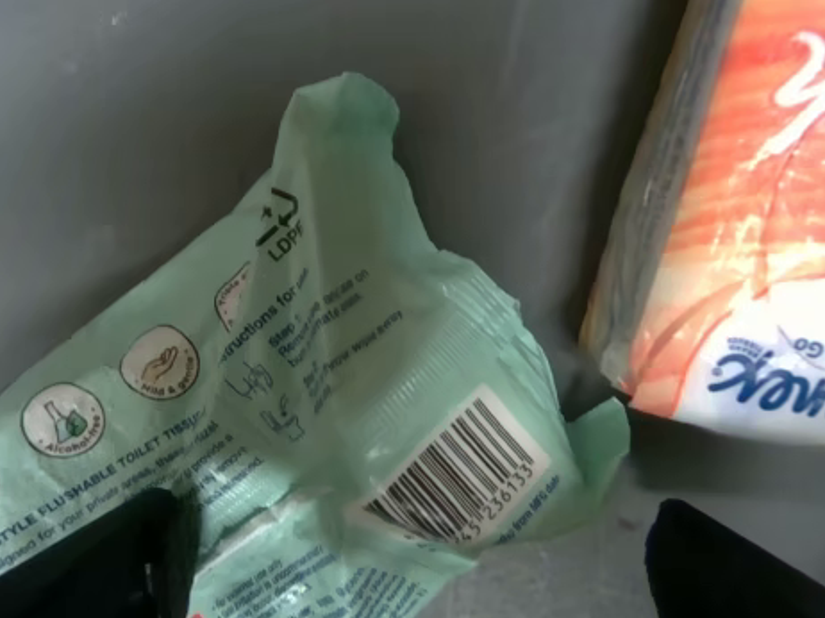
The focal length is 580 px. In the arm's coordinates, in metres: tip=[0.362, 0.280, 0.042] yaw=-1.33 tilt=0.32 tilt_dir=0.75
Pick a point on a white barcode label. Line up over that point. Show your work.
White barcode label: at (475, 468)
Where the gripper would land: (411, 525)
Error right in the picture ≈ 0.010 m
Error up in the picture ≈ 0.013 m
Picture right, in the arm's axes = (cos(yaw), sin(yaw)) = (cos(-1.33), sin(-1.33)) = (0.238, -0.971)
Picture up, in the arm's axes = (-sin(yaw), cos(yaw)) = (0.971, 0.238)
Move = error right × picture right + error up × picture up = 0.010 × (0.238, -0.971) + 0.013 × (0.971, 0.238) = (0.015, -0.007) m
New position = tip + move = (0.362, 0.280) + (0.015, -0.007) = (0.377, 0.273) m
Length of the move = √(0.015² + (-0.007)²) = 0.017 m
Already lined up (within 0.02 m)? 0.017 < 0.02, so yes
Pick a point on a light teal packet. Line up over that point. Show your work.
Light teal packet: at (309, 383)
Where the gripper would land: (411, 525)
Error right in the picture ≈ -0.014 m
Error up in the picture ≈ 0.025 m
Picture right, in the arm's axes = (cos(yaw), sin(yaw)) = (cos(-1.33), sin(-1.33)) = (0.238, -0.971)
Picture up, in the arm's axes = (-sin(yaw), cos(yaw)) = (0.971, 0.238)
Move = error right × picture right + error up × picture up = -0.014 × (0.238, -0.971) + 0.025 × (0.971, 0.238) = (0.021, 0.020) m
New position = tip + move = (0.362, 0.280) + (0.021, 0.020) = (0.383, 0.300) m
Length of the move = √(0.021² + 0.020²) = 0.029 m
Already lined up (within 0.02 m)? 0.029 ≥ 0.02, so no
